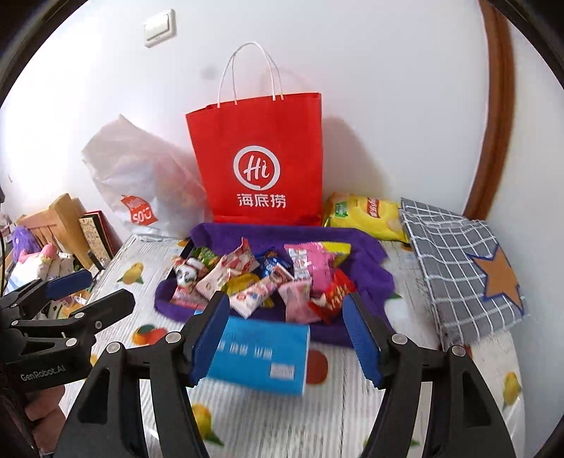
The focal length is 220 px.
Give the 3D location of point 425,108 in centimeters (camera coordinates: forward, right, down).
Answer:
(34.0, 30.7, -29.0)

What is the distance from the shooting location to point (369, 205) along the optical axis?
17.33 inches

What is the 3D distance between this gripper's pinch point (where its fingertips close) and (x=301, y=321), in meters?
0.181

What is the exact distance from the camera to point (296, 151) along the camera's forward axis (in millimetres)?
324

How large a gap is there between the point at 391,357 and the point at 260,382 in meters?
0.182

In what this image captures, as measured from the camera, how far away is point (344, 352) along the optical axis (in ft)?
0.869

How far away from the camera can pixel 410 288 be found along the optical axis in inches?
12.97

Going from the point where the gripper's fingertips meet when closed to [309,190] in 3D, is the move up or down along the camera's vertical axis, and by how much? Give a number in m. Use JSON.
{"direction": "up", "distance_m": 0.122}

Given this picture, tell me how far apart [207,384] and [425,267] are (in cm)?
38.2

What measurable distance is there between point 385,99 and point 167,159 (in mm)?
473

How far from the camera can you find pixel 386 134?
1.312 feet

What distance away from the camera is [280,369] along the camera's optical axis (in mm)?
204

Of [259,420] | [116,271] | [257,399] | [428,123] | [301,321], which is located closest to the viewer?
[259,420]

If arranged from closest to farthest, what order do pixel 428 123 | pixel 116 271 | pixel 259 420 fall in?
1. pixel 259 420
2. pixel 428 123
3. pixel 116 271

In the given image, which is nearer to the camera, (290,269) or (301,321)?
(301,321)

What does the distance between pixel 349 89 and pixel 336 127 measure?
0.090m

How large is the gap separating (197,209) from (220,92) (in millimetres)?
266

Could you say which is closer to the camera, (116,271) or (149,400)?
(149,400)

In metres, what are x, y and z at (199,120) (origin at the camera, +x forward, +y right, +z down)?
(0.303, -0.146, -0.200)

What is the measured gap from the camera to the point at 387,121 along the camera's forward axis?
1.248 feet

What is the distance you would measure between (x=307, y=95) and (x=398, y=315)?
42.1 centimetres

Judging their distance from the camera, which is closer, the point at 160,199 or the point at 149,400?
the point at 149,400

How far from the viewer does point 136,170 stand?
1.073 feet

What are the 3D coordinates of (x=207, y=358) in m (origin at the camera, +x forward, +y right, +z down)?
(0.073, -0.032, 0.047)

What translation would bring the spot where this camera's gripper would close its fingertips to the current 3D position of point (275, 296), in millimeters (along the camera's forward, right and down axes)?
(213, -19, 55)

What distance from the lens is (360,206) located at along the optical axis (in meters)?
0.439

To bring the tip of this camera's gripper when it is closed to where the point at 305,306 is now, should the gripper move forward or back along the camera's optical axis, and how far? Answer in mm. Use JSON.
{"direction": "forward", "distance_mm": 165}
